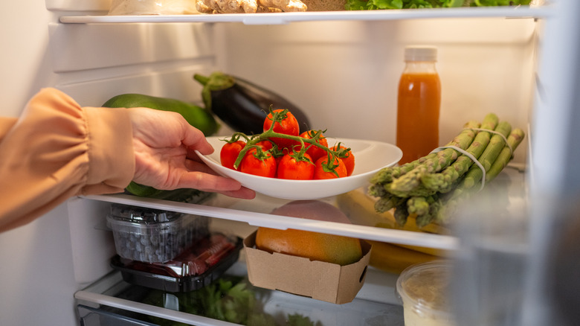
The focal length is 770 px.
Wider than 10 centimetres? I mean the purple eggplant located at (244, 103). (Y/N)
N.
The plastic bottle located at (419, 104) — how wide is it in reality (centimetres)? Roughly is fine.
5 centimetres.
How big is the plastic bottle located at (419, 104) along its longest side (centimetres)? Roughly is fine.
14 centimetres.
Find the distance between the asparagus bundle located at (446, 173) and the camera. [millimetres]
808 millimetres.
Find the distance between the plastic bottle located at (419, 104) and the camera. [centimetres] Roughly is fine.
98 centimetres.
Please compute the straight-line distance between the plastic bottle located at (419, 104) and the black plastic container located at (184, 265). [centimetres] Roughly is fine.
36 centimetres.
